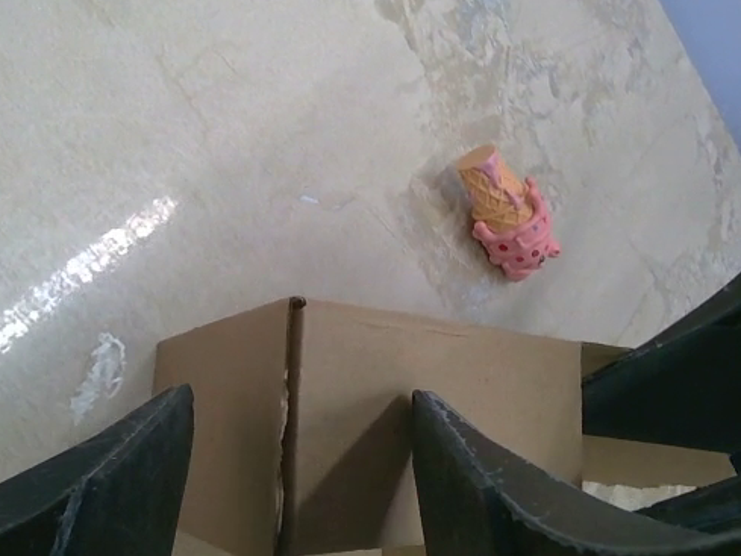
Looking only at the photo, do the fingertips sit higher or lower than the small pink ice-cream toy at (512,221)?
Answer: lower
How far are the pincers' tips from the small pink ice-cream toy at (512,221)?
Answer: approximately 18.7 centimetres
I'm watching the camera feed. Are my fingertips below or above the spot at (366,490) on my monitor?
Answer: above
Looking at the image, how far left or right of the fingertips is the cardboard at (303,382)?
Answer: right by 0.2 centimetres
